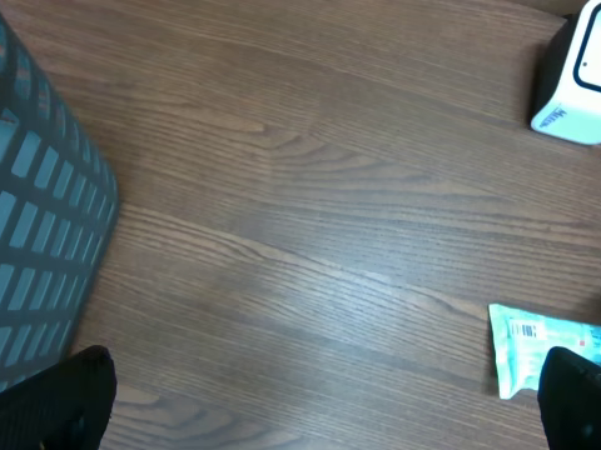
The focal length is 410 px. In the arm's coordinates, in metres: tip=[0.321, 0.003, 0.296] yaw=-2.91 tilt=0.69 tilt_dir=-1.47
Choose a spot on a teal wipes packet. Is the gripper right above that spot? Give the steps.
Teal wipes packet: at (526, 333)
Spot straight below the gripper: (283, 333)
Offset right in the picture: about 0.238 m
Offset up in the picture: about 0.002 m
Picture right, in the arm's axes = (cos(yaw), sin(yaw)) = (cos(-2.91), sin(-2.91)) = (-0.973, -0.230)
Picture up, in the arm's axes = (-sin(yaw), cos(yaw)) = (0.230, -0.973)
Move = offset right * picture right + offset up * picture up = 0.238 * (-0.973, -0.230) + 0.002 * (0.230, -0.973) = (-0.231, -0.057) m
Target = tip + move = (0.321, 0.003) + (-0.231, -0.057) = (0.090, -0.054) m
Length of the move = sqrt((-0.231)^2 + (-0.057)^2) = 0.238 m
Lined up (within 0.02 m)? 0.238 >= 0.02, so no
